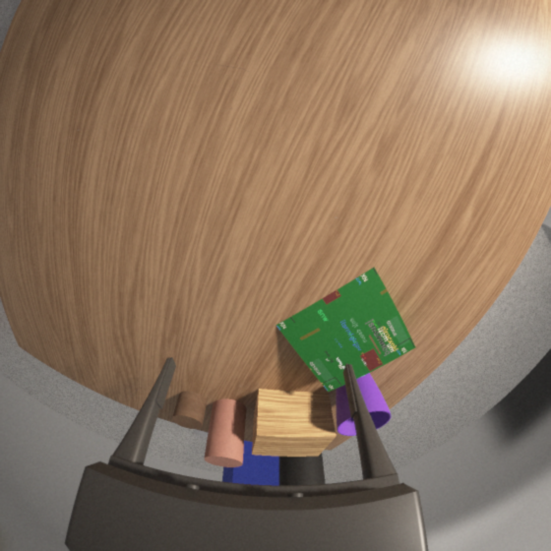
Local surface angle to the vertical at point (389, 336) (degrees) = 74
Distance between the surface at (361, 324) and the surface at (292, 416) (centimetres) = 14.3
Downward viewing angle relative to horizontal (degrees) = 60
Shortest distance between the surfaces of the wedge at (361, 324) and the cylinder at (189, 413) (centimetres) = 16.3
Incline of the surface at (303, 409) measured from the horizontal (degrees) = 90
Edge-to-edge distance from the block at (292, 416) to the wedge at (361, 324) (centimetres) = 4.4
